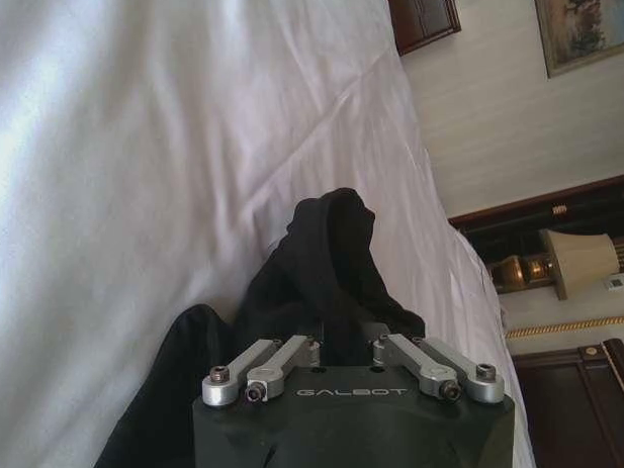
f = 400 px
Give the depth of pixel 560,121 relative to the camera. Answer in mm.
I'd estimate 3077 mm.
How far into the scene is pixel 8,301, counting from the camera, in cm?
About 13.0 cm.
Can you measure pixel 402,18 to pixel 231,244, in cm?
Estimated: 277.8 cm.
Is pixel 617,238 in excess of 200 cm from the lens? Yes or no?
yes
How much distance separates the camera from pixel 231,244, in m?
The depth is 0.243 m.
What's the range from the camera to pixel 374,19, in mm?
964 mm.
